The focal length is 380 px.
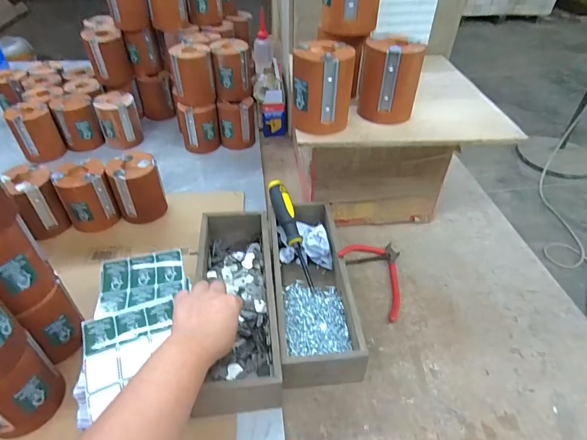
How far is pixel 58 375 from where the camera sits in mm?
434

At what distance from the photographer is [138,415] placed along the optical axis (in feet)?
0.875

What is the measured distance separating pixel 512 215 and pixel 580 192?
310 mm

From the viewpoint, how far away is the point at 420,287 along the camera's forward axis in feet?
1.893

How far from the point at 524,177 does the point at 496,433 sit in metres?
1.735

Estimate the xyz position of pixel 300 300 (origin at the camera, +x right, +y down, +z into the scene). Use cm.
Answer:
(1.0, 11.3, 52.7)

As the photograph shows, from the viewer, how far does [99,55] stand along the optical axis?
80.9 cm

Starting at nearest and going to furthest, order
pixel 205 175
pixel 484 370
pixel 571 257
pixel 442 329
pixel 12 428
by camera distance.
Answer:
pixel 12 428 → pixel 484 370 → pixel 442 329 → pixel 205 175 → pixel 571 257

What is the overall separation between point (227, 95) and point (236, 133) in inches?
3.15

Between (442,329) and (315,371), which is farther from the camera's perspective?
(442,329)

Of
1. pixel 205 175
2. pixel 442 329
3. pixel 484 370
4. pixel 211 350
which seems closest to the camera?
pixel 211 350

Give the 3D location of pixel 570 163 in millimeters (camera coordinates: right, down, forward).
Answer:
(1320, -269, 1790)

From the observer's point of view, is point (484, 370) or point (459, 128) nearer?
point (484, 370)

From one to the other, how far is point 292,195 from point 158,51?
0.491 m

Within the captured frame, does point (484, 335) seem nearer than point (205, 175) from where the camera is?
Yes

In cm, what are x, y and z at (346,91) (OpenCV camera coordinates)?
(7.0, -16.9, 49.4)

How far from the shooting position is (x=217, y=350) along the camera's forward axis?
36.1 cm

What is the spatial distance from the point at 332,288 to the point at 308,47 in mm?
334

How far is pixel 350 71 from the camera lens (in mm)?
476

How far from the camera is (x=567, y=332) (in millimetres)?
509

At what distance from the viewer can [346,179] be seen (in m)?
0.604

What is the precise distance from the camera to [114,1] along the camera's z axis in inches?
30.89

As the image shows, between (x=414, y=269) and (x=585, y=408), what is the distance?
262 millimetres
